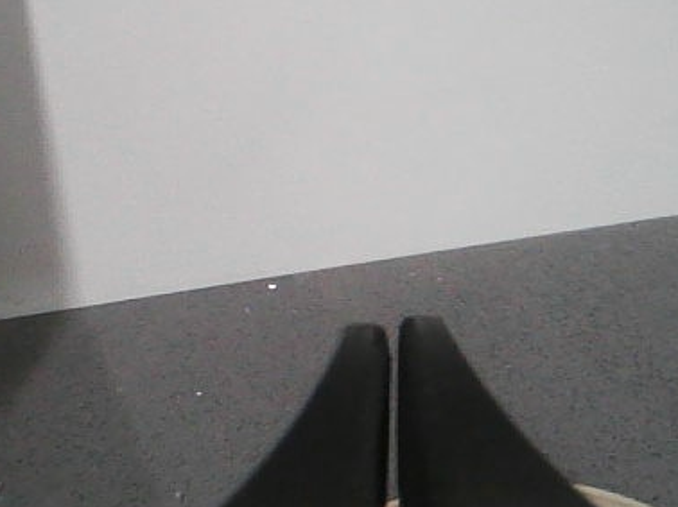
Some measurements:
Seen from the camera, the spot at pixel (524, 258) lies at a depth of 0.663 m.
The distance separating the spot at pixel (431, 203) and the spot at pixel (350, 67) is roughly 0.125 m.
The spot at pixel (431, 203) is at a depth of 0.693 m.
